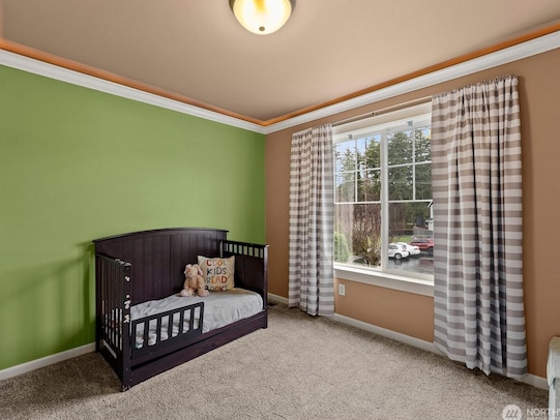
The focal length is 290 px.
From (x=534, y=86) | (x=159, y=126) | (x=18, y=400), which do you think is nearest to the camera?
(x=18, y=400)

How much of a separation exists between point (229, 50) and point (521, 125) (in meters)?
2.16

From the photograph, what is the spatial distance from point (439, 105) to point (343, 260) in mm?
1837

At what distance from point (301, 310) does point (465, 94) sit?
268 centimetres

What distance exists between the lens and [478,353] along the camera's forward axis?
2297 mm

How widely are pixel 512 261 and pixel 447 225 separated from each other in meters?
0.48

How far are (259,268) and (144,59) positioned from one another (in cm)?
215

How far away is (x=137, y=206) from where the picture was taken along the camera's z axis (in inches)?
107

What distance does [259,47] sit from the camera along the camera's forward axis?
207 centimetres

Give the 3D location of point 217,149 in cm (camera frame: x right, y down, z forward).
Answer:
(-76, -73, 348)

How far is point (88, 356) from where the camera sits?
2350mm

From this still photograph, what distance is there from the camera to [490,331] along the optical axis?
222 centimetres

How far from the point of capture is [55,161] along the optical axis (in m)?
2.23

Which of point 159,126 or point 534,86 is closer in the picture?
point 534,86

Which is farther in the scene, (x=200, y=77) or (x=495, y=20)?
(x=200, y=77)

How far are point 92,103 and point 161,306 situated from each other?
1.87 metres

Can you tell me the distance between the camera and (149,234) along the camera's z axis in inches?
109

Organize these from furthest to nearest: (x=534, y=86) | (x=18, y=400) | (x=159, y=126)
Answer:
(x=159, y=126), (x=534, y=86), (x=18, y=400)

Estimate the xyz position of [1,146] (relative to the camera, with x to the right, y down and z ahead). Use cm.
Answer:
(-200, -46, 199)

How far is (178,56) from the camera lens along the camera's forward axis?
2165 millimetres

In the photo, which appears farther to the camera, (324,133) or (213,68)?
(324,133)

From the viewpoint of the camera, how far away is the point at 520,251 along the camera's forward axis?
83.1 inches

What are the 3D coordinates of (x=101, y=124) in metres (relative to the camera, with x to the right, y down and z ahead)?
(-1.58, -0.75, 2.49)
